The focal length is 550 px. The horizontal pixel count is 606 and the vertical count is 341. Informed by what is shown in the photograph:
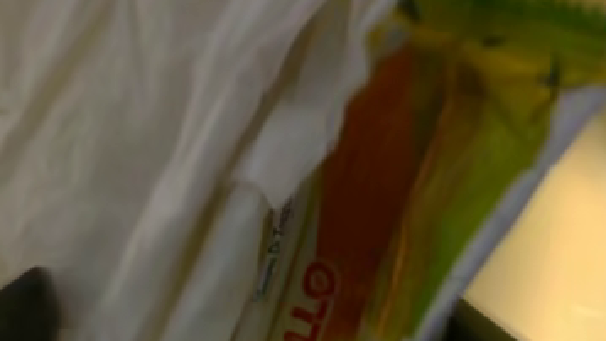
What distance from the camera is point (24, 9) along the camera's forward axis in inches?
3.54

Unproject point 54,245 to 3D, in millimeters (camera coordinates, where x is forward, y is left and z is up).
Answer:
(91, 43, -13)

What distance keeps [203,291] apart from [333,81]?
0.040m

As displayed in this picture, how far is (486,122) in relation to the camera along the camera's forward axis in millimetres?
88

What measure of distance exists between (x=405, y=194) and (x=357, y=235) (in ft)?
0.033

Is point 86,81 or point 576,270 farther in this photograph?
point 576,270

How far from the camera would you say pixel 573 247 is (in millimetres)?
116

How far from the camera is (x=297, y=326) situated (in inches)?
3.68

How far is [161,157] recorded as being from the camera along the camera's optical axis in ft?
0.292

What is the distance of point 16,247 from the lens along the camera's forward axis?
9.2 cm

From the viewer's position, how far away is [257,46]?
8.6 centimetres

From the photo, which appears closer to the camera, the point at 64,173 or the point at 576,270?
the point at 64,173

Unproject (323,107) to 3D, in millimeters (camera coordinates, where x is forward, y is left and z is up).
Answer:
(87, -3, 10)

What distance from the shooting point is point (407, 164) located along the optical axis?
9.1 centimetres

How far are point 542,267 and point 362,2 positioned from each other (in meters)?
0.065

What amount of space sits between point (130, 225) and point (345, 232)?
0.035 metres

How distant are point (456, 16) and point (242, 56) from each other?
35mm

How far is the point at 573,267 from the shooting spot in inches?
4.59

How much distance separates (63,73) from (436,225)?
0.219 feet

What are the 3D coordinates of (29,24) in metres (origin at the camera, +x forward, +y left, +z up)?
(0.090, 0.049, 0.026)
